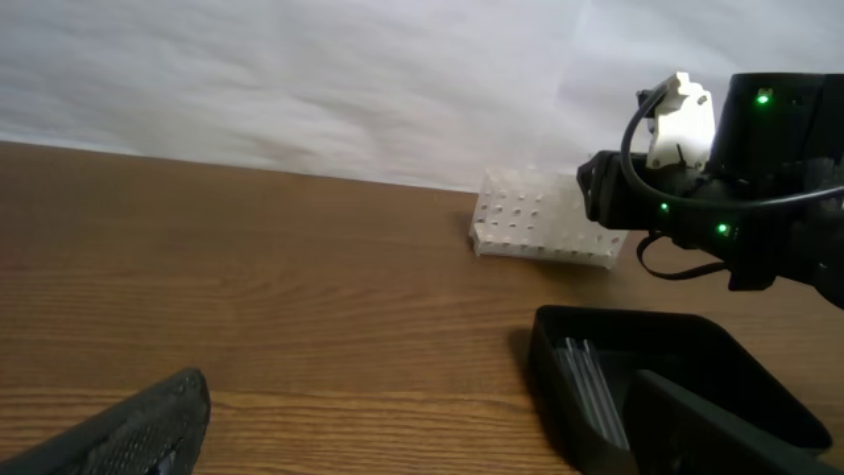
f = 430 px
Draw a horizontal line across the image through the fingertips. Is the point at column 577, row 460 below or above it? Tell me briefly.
The point at column 577, row 460 appears below the fingertips in the image.
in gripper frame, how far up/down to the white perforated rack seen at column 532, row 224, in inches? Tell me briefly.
Go 5.2 inches down.
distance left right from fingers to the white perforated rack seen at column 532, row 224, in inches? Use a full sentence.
The left/right displacement of the white perforated rack seen at column 532, row 224 relative to the tool tip is 4.5 inches to the right.
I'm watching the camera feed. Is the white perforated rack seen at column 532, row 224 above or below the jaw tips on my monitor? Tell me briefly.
The white perforated rack seen at column 532, row 224 appears above the jaw tips in the picture.
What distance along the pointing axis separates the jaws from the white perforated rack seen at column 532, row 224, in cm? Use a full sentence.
To be level with the white perforated rack seen at column 532, row 224, the gripper must still advance 38.7 centimeters.
